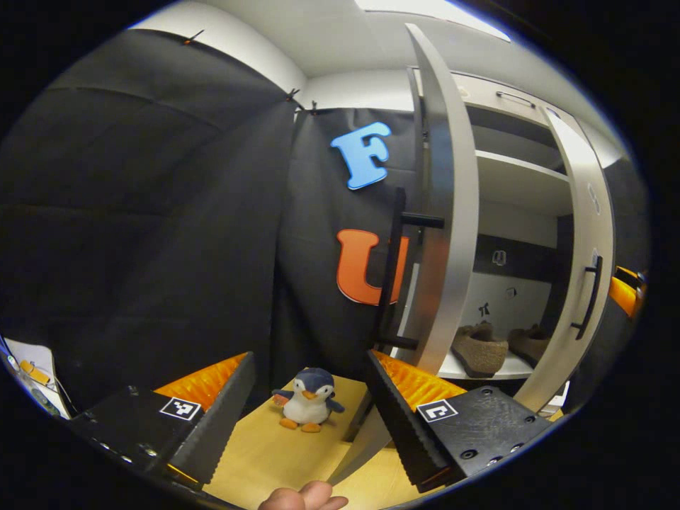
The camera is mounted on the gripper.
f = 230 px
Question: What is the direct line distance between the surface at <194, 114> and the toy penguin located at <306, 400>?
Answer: 92.2cm

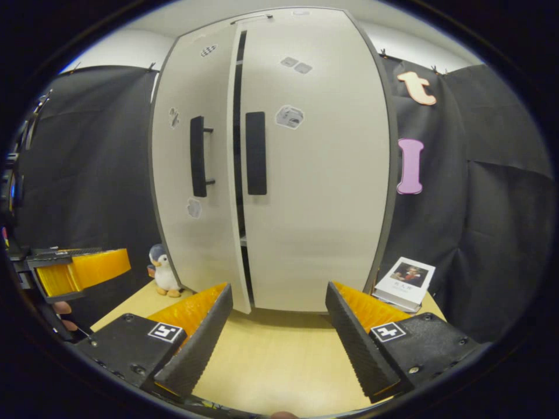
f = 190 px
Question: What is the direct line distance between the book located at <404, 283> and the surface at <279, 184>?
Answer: 48.4cm

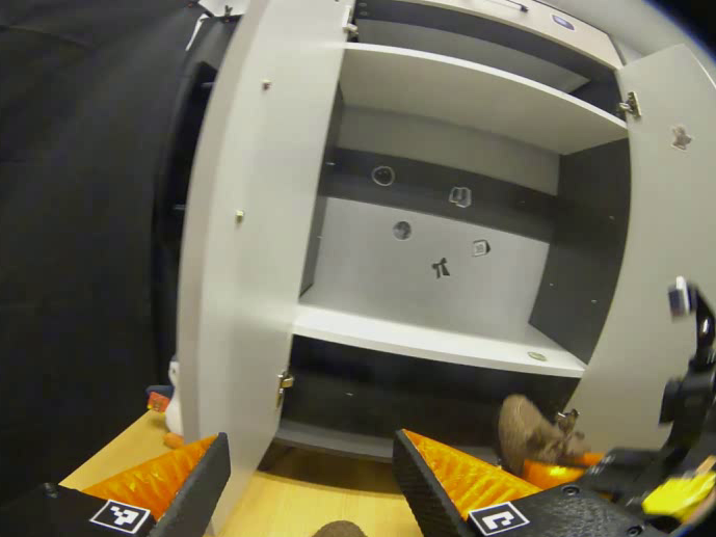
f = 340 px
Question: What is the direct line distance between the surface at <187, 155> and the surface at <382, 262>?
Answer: 65.4cm

